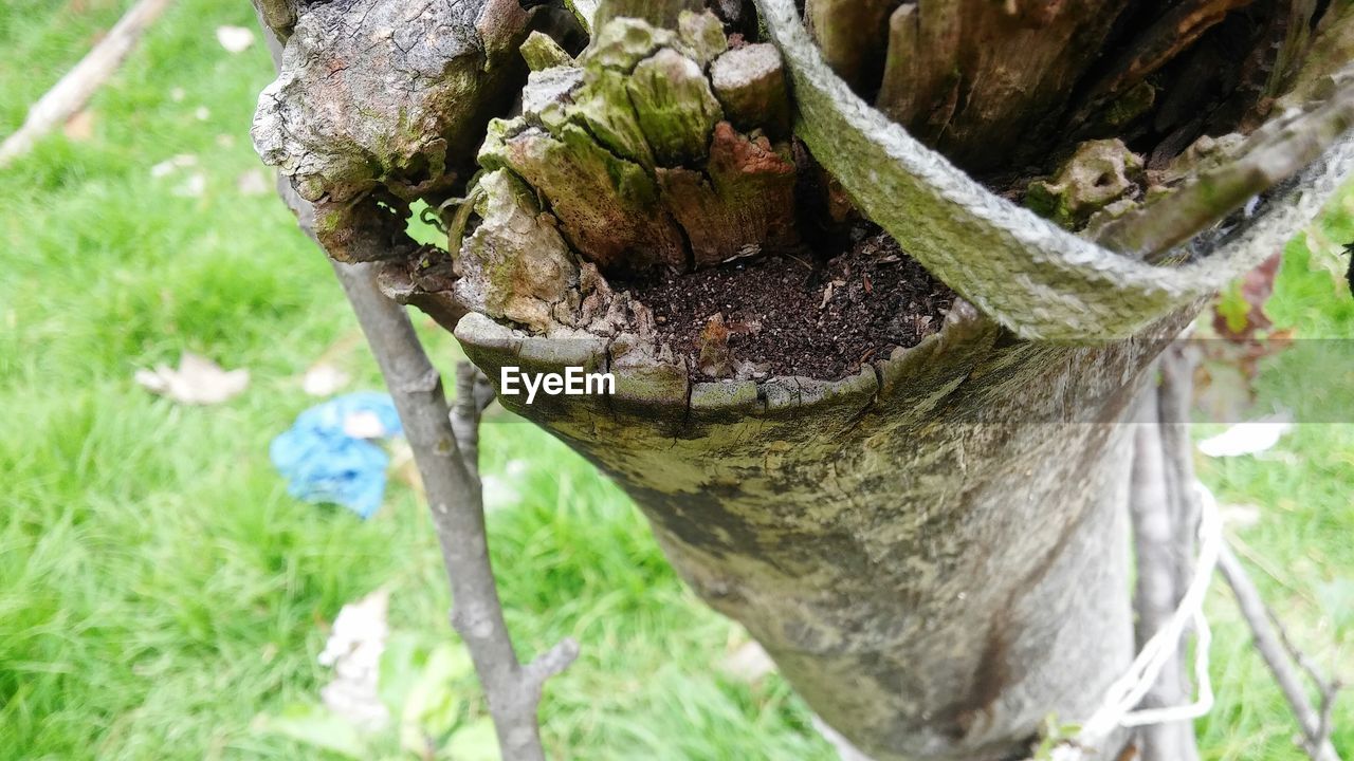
1. How wide is the blue plastic bag from the gripper's point of view?
15.1 centimetres.
2. Depth to the white rope, please.
59.5 centimetres.
3. How far is the blue plastic bag from me, looking through this camera?
129.5 centimetres.
